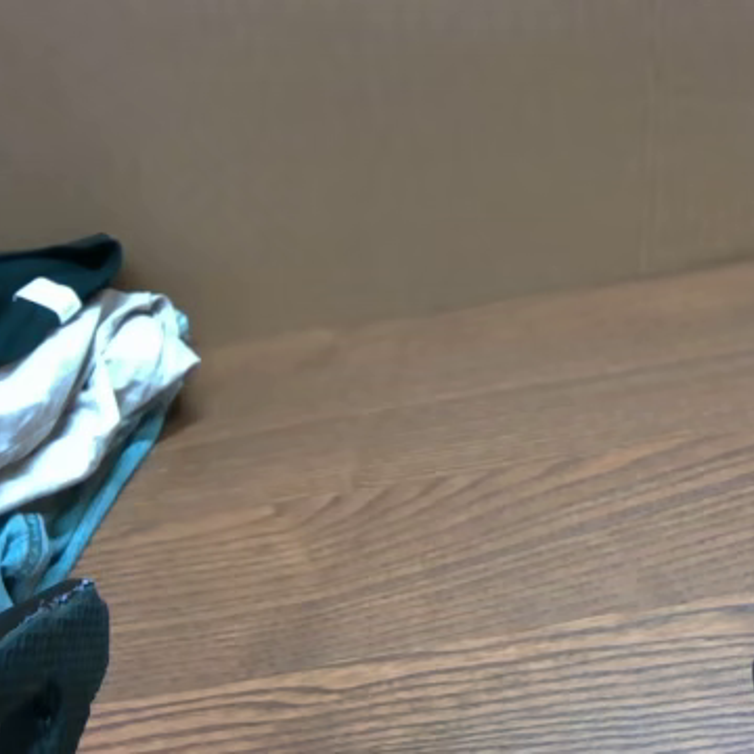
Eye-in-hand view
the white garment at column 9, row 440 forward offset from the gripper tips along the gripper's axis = 231 mm
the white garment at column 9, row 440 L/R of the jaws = Left
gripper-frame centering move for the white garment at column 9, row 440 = Left 223 mm; down 112 mm
